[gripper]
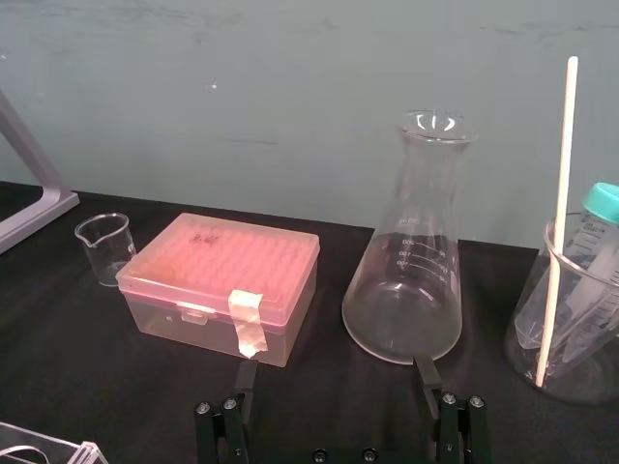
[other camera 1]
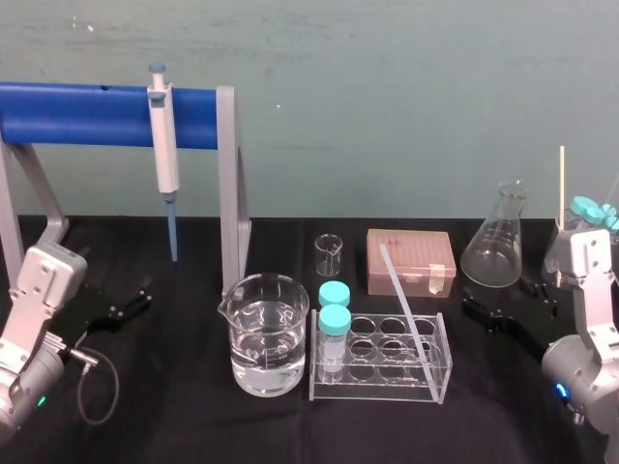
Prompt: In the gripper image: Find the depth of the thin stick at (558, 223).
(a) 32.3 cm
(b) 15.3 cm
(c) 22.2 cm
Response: (c) 22.2 cm

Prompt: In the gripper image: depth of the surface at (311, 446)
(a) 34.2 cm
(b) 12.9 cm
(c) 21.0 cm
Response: (c) 21.0 cm

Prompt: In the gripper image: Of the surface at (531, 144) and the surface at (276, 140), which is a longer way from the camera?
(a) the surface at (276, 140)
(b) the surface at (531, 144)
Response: (a) the surface at (276, 140)

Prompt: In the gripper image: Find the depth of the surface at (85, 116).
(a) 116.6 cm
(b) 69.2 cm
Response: (b) 69.2 cm

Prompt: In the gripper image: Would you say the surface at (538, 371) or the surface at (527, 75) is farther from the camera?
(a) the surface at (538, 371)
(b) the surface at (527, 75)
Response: (b) the surface at (527, 75)

